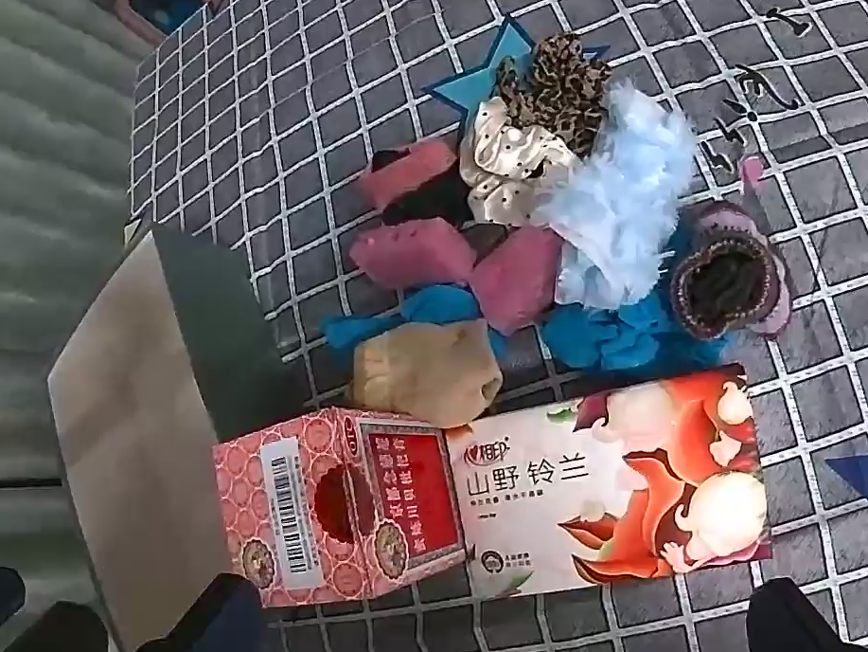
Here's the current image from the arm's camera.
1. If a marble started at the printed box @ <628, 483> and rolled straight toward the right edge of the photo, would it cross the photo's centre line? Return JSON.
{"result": "no"}
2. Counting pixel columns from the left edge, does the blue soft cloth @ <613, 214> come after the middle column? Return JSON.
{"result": "yes"}
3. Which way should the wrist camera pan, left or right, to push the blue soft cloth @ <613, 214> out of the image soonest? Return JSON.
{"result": "left"}
